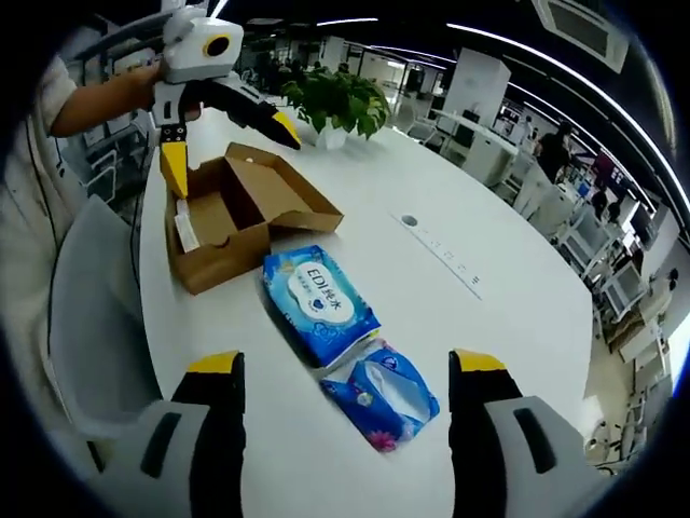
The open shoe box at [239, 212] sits 16.9 in from the camera.
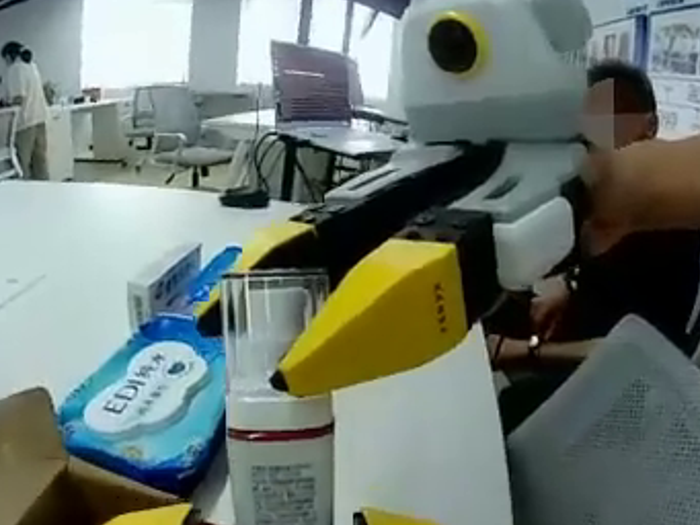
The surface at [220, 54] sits 161.5 in from the camera.
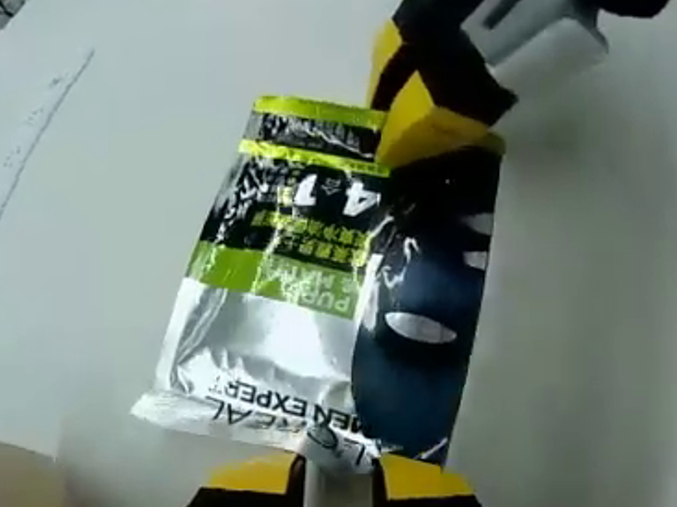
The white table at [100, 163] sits 8.3 in from the camera.
